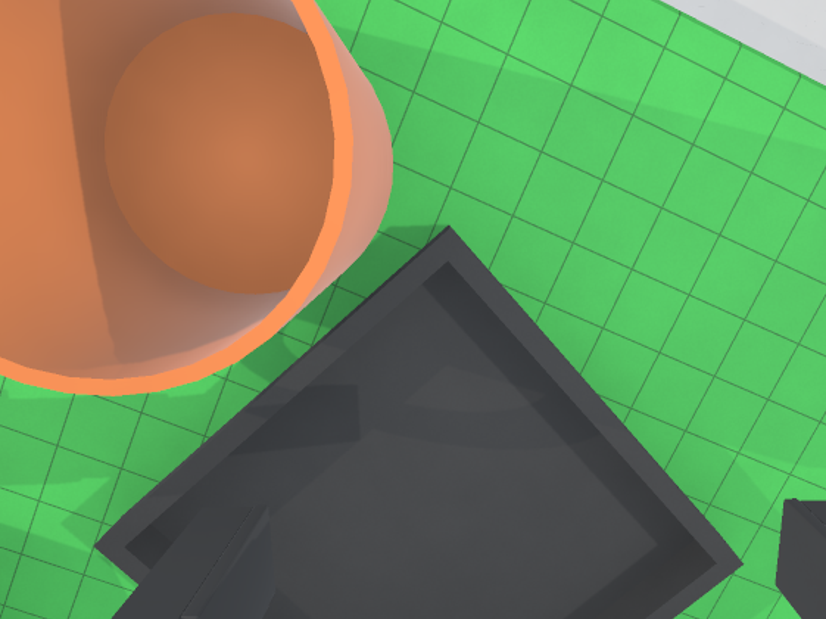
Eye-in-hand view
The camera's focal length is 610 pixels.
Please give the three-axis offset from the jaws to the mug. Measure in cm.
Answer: left by 9.7 centimeters / up by 6.8 centimeters / forward by 8.6 centimeters
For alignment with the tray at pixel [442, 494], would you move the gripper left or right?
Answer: left
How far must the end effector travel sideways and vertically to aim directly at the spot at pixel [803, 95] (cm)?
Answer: right by 9.3 centimeters / up by 9.0 centimeters
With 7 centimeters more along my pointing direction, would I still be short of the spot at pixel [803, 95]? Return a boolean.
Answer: true
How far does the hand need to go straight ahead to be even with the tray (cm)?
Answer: 9.1 centimeters
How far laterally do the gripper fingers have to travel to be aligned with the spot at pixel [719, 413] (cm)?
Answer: right by 7.6 centimeters
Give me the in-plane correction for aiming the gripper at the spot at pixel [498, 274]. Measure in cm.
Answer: left by 0.0 centimeters / up by 3.5 centimeters
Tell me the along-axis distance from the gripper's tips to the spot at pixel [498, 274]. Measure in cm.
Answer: 9.5 centimeters
